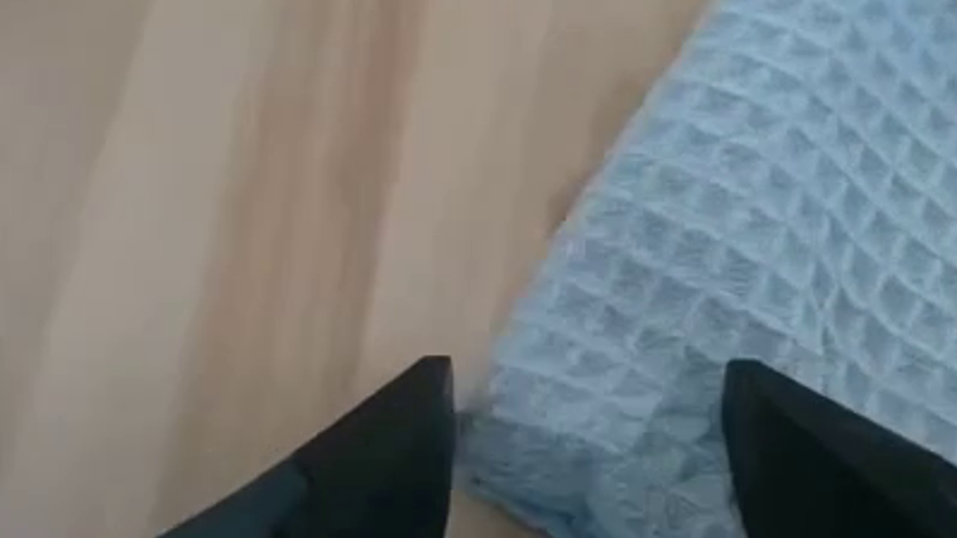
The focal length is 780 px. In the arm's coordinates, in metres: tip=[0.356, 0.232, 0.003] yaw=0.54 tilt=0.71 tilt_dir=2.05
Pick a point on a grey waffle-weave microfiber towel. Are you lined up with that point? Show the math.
Grey waffle-weave microfiber towel: pixel (929, 205)
Spot straight below the gripper: (602, 404)
Gap right in the image ≈ 0.056 m
Gap up in the image ≈ 0.034 m
Image right, in the arm's axes = (cos(yaw), sin(yaw)) = (cos(0.54), sin(0.54)) = (0.858, 0.514)
Image up, in the arm's axes = (-sin(yaw), cos(yaw)) = (-0.514, 0.858)
Move = gap right × image right + gap up × image up = 0.056 × (0.858, 0.514) + 0.034 × (-0.514, 0.858) = (0.031, 0.058) m
Goal = tip + move = (0.356, 0.232) + (0.031, 0.058) = (0.387, 0.290) m
Distance to move = √(0.031² + 0.058²) = 0.066 m
Lined up (within 0.02 m)? 0.066 ≥ 0.02, so no
